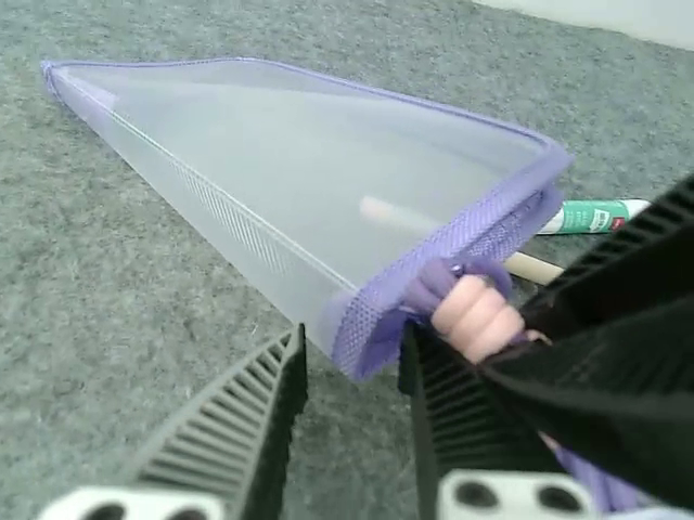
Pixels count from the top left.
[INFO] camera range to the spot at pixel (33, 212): 22.2 centimeters.
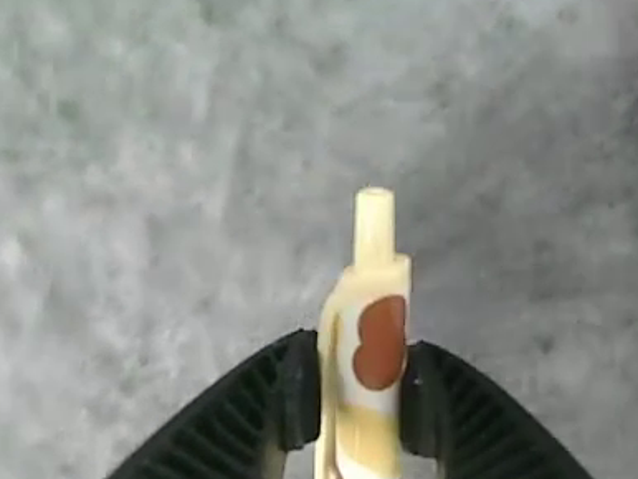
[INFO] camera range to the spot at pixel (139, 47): 12.8 centimeters.
